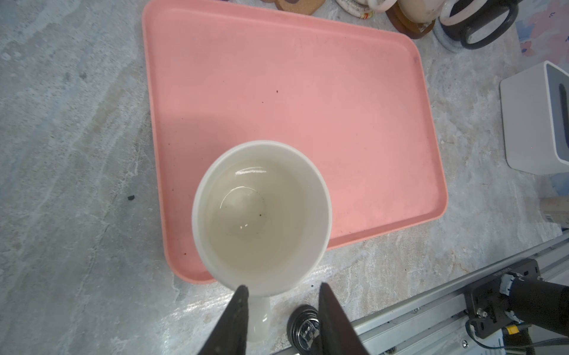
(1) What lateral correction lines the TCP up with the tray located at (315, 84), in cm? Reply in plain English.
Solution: About 4.9 cm to the right.
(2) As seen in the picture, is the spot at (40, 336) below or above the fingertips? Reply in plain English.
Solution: The spot at (40, 336) appears below the fingertips in the picture.
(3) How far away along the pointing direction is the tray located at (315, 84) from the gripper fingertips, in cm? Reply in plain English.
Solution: About 22.2 cm along the axis.
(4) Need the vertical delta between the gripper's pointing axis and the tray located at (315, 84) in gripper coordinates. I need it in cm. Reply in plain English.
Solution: 7.8 cm up.
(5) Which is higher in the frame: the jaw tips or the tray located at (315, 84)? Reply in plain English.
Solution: In the frame, the tray located at (315, 84) appears higher than the jaw tips.
